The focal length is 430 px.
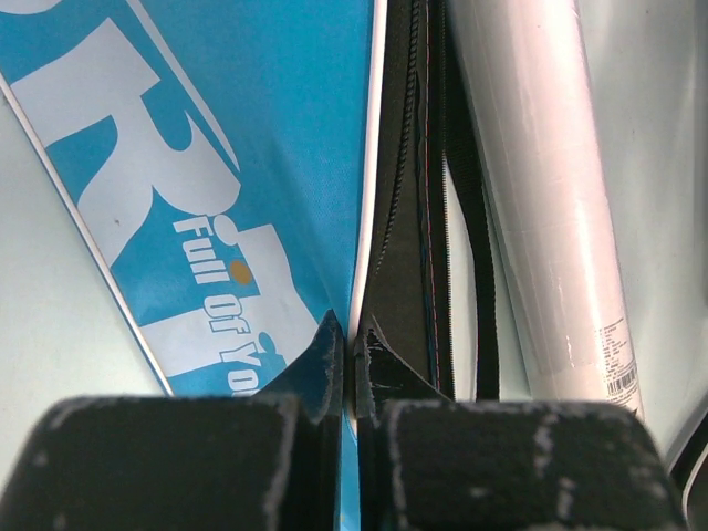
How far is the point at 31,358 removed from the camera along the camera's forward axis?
0.204 metres

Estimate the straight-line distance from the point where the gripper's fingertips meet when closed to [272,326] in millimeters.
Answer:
68

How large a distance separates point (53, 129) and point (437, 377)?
0.240m

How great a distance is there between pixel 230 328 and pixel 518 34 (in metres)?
0.208

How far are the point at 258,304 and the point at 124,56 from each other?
0.119 m

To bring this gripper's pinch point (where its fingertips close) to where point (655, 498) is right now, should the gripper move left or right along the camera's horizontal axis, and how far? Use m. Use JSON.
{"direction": "right", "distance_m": 0.023}

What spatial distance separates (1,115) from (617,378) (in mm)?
344

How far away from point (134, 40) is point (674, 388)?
1.485ft

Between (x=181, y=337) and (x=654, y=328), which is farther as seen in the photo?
(x=654, y=328)

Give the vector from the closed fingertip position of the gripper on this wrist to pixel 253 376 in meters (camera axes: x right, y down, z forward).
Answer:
(-0.051, 0.037, 0.068)

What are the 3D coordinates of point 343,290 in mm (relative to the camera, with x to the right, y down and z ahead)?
(-4, 6, 127)

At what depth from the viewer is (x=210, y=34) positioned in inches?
6.29

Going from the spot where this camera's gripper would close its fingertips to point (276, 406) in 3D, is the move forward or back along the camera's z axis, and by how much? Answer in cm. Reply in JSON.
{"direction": "back", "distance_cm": 11.4}

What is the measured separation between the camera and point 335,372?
0.091 meters

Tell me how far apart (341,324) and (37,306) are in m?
0.162

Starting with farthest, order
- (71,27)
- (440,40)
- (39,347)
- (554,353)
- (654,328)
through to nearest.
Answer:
1. (654,328)
2. (554,353)
3. (440,40)
4. (39,347)
5. (71,27)

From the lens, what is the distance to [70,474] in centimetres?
3.1

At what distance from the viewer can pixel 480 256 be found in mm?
274

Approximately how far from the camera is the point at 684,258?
34.9 centimetres

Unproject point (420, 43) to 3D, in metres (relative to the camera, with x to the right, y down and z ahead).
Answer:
(0.035, -0.125, 0.238)

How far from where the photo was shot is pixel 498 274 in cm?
28.1

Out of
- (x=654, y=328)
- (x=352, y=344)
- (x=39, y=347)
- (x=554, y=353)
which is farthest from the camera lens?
(x=654, y=328)

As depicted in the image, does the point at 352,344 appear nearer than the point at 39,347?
Yes

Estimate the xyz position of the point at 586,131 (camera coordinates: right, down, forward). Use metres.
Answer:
(0.124, -0.075, 0.233)

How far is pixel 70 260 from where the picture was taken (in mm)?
198

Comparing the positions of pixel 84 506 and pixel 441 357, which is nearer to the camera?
pixel 84 506

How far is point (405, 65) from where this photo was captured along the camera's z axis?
0.234 m
